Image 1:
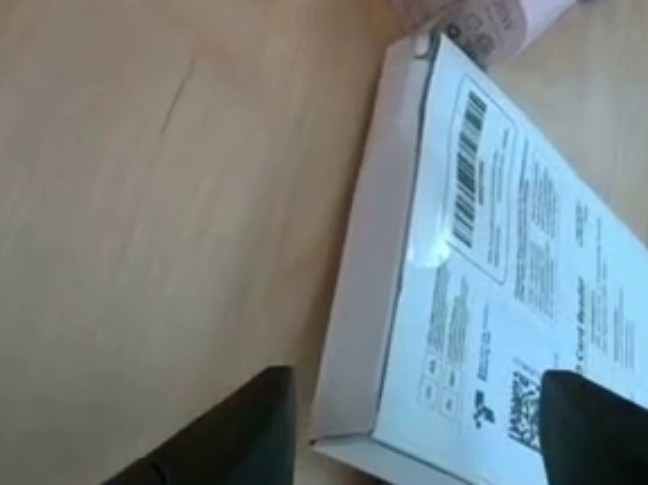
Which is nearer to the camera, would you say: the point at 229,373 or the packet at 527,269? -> the point at 229,373
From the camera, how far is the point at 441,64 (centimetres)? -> 14.8 centimeters
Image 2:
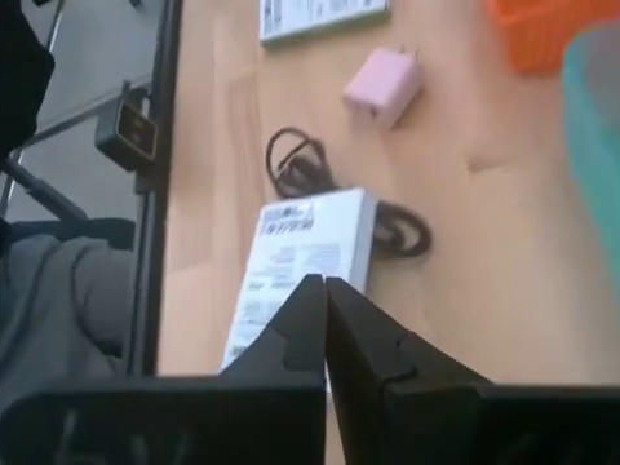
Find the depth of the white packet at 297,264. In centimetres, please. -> 25.7 centimeters
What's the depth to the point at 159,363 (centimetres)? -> 28.6 centimeters
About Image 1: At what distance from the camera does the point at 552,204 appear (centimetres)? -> 16.6 centimeters
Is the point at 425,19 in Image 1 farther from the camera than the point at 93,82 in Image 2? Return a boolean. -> false
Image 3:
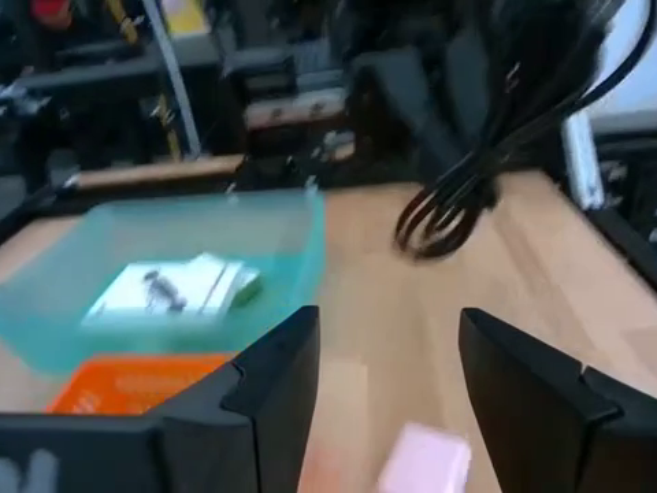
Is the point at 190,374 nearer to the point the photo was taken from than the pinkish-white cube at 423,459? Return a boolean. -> false
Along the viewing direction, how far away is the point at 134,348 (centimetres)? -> 33.2 centimeters
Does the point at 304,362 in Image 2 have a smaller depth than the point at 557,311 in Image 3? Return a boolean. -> true
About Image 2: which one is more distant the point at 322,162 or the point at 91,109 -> the point at 91,109
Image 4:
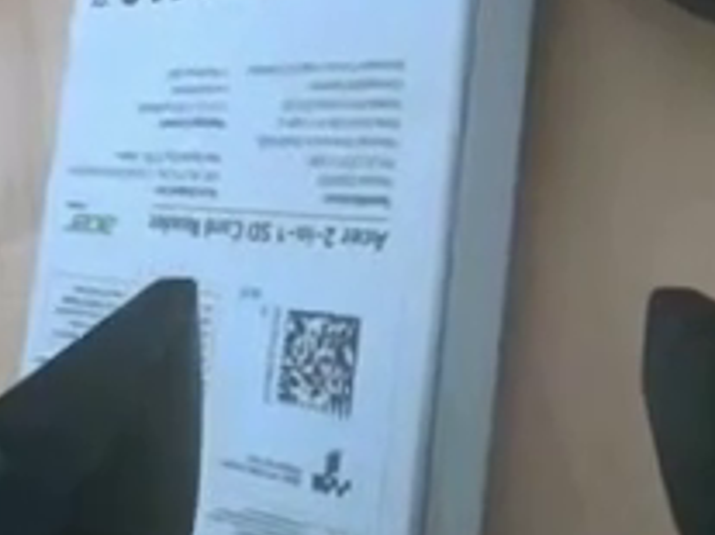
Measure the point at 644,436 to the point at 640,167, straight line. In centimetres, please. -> 3.6 centimeters
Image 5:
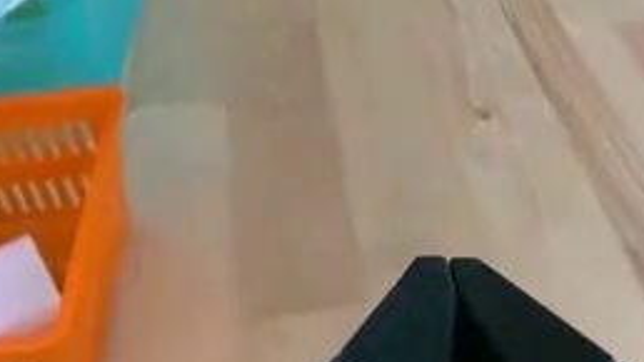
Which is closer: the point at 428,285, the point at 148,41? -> the point at 428,285
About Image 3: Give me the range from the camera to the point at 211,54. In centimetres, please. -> 87.2 centimeters
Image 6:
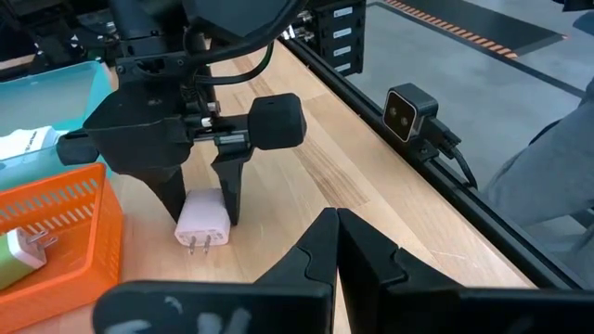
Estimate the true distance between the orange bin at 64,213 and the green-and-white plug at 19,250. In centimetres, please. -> 4.6 centimeters
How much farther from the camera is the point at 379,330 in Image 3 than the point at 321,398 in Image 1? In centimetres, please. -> 23.7 centimeters
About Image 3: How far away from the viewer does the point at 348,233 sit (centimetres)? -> 50.2 centimeters
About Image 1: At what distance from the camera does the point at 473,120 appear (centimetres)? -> 15.1 centimeters
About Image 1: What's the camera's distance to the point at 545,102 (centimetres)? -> 19.6 centimeters
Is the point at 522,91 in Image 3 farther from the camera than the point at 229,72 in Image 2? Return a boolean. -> false
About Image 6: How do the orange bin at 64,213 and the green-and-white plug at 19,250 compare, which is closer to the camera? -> the green-and-white plug
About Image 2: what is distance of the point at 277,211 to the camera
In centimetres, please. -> 28.0 centimeters
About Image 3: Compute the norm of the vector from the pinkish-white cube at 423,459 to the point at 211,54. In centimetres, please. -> 85.3 centimeters
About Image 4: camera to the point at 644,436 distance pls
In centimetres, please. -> 14.8 centimeters
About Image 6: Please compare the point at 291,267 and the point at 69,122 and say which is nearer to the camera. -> the point at 291,267
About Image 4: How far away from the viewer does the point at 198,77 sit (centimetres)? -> 17.3 centimeters
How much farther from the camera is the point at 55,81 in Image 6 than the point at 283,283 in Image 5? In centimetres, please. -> 10.5 centimeters
